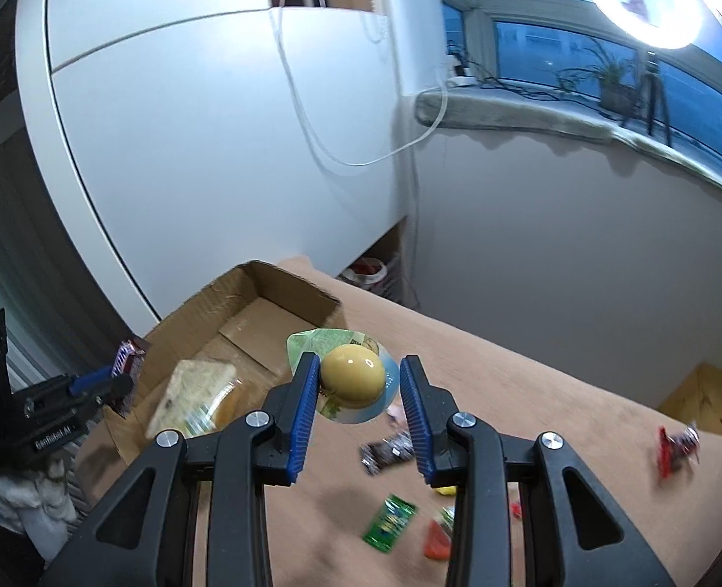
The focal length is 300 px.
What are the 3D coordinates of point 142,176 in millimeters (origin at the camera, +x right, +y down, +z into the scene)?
(-247, -131, 256)

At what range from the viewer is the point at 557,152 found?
44.5 cm

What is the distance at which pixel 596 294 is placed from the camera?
0.546 meters

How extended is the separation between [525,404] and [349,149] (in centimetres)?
50.0

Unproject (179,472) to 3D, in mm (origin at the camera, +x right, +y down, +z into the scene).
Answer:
(-43, 43, 53)

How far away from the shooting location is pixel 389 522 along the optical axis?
0.601 feet

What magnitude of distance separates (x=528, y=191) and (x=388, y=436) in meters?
0.554

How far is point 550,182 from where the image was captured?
492mm

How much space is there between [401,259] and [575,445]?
72.9 cm

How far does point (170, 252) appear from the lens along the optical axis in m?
0.321

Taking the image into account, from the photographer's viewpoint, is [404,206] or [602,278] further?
[404,206]

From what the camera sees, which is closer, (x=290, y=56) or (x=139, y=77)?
(x=139, y=77)

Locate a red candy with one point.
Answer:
(674,446)

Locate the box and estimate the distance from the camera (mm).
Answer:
(285, 281), 338 mm

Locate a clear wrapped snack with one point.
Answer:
(192, 402)

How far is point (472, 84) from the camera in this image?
702 millimetres

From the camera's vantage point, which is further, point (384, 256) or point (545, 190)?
point (384, 256)

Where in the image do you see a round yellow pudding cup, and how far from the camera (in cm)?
[352,384], 11.0 cm

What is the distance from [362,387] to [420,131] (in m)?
0.640

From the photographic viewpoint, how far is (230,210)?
1.231 feet

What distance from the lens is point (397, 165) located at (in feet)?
2.195
